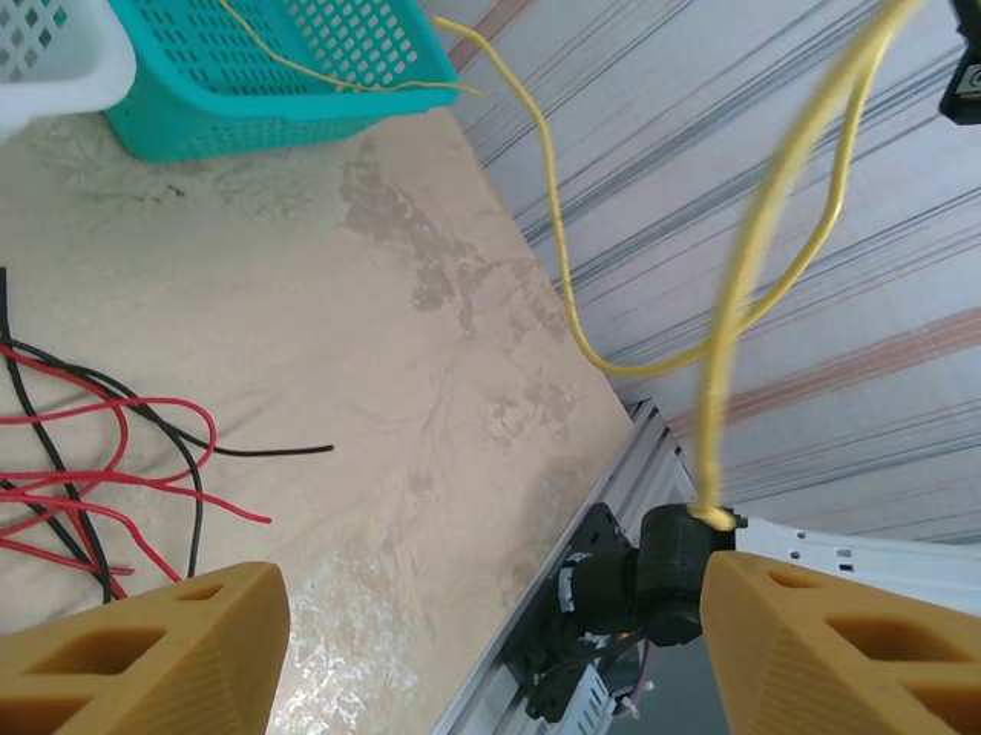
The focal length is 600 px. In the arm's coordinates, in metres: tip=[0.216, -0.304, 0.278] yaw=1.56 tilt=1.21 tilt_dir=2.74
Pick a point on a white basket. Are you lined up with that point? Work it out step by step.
White basket: pixel (66, 52)
Going straight down, the gripper lands at: (48, 688)
Gap right in the image ≈ -0.103 m (measured parallel to the ground, though from here the point appears right of the landing spot)
Gap up in the image ≈ 0.242 m
Image right, in the arm's axes = (cos(yaw), sin(yaw)) = (cos(1.56), sin(1.56)) = (0.011, 1.000)
Image up, in the arm's axes = (-sin(yaw), cos(yaw)) = (-1.000, 0.011)
Move = gap right × image right + gap up × image up = -0.103 × (0.011, 1.000) + 0.242 × (-1.000, 0.011) = (-0.243, -0.100) m
Target = tip + move = (0.216, -0.304) + (-0.243, -0.100) = (-0.027, -0.404) m
Distance to move = √((-0.243)² + (-0.100)²) = 0.263 m
Lined up (within 0.02 m)? 0.263 ≥ 0.02, so no
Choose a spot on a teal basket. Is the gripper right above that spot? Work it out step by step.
Teal basket: pixel (209, 95)
Going straight down, the gripper lands at: (48, 688)
Gap right in the image ≈ -0.048 m (measured parallel to the ground, though from here the point appears right of the landing spot)
Gap up in the image ≈ 0.246 m
Image right, in the arm's axes = (cos(yaw), sin(yaw)) = (cos(1.56), sin(1.56)) = (0.011, 1.000)
Image up, in the arm's axes = (-sin(yaw), cos(yaw)) = (-1.000, 0.011)
Move = gap right × image right + gap up × image up = -0.048 × (0.011, 1.000) + 0.246 × (-1.000, 0.011) = (-0.247, -0.045) m
Target = tip + move = (0.216, -0.304) + (-0.247, -0.045) = (-0.031, -0.349) m
Distance to move = √((-0.247)² + (-0.045)²) = 0.251 m
Lined up (within 0.02 m)? 0.251 ≥ 0.02, so no
